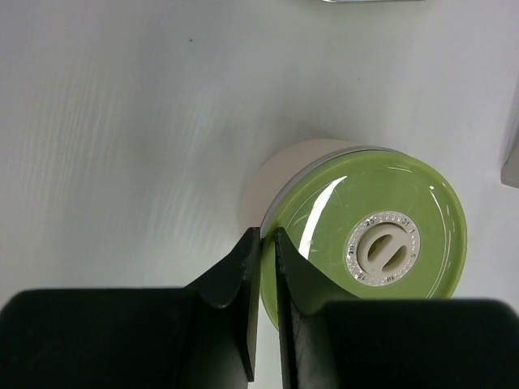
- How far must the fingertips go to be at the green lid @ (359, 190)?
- Approximately 0.05 m
